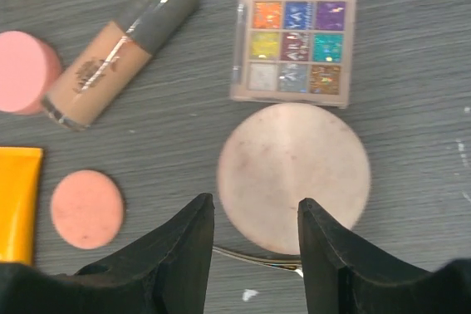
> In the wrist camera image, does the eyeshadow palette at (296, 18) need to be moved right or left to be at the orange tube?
left
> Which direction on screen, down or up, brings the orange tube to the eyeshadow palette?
up
